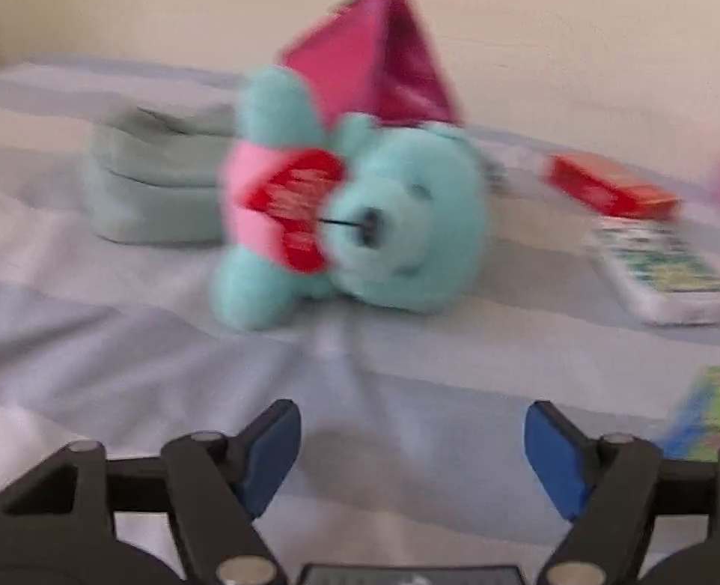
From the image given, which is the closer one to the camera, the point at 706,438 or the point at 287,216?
the point at 706,438

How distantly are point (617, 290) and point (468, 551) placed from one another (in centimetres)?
18.2

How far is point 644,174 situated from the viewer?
18.25 inches

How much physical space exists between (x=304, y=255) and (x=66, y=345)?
92 millimetres

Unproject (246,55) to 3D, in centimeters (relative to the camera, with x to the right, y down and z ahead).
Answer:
(-10.8, -21.6, 47.9)

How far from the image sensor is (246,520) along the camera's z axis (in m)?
0.074

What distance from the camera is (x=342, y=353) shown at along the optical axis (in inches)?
7.98

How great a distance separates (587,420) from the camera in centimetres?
19.1

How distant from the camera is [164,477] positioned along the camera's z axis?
0.287ft

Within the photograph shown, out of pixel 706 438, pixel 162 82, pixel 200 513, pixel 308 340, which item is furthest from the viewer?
pixel 162 82

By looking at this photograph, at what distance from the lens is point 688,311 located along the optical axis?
0.244 meters

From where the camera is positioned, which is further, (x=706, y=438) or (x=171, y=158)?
(x=171, y=158)

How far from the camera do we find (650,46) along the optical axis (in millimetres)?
427

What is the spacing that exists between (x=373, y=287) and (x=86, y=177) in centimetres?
14.2

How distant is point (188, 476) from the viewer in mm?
85

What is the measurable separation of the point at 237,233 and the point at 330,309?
0.160 feet

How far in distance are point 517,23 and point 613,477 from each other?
1.491 feet

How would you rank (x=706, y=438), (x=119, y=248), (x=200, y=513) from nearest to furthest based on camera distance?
1. (x=200, y=513)
2. (x=706, y=438)
3. (x=119, y=248)

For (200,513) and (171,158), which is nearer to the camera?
(200,513)

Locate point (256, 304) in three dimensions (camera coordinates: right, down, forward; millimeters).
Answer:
(-37, 4, 200)

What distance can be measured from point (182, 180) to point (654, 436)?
21.7 cm

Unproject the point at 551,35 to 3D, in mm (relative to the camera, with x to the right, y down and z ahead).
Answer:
(165, -228, 438)

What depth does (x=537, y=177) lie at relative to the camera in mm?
384
